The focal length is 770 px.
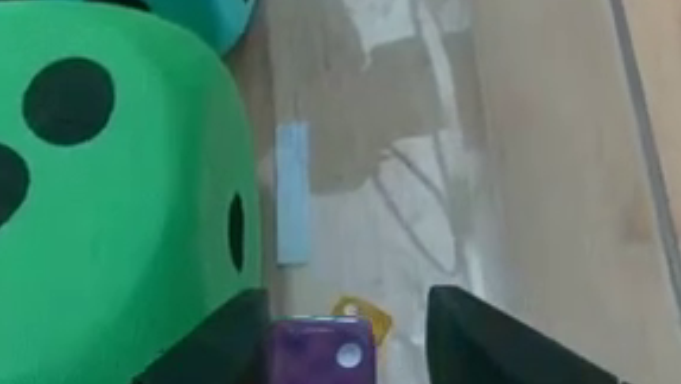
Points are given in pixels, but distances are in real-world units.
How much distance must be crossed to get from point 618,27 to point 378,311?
11.0 cm

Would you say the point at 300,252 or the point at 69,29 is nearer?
the point at 69,29

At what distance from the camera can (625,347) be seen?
0.648ft

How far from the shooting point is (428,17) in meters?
0.232

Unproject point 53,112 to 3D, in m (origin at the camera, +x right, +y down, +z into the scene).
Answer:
(-0.051, -0.014, 0.131)

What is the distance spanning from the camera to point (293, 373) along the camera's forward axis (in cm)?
9.6

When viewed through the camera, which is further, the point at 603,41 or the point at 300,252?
the point at 603,41

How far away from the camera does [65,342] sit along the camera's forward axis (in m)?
0.117

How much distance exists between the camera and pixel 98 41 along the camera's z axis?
136 mm

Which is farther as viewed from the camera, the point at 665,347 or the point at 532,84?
the point at 532,84

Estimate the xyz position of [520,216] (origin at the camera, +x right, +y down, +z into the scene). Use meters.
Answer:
(0.048, 0.007, 0.210)

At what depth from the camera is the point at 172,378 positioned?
74 millimetres

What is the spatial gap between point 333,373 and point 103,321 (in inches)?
1.66

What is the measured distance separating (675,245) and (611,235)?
1.6 cm

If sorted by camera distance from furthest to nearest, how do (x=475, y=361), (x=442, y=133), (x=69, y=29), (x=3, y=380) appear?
(x=442, y=133)
(x=69, y=29)
(x=3, y=380)
(x=475, y=361)

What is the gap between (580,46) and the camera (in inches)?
8.94

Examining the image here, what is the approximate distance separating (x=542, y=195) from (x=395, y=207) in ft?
0.130

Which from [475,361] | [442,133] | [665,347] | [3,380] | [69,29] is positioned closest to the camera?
[475,361]

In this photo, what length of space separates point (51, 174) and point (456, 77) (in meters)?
0.131

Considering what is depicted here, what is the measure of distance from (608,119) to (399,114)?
0.058 m

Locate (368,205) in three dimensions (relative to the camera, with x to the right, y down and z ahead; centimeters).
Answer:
(0.7, 0.3, 21.2)

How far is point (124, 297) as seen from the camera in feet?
0.392

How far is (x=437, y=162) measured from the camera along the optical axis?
21.6 cm
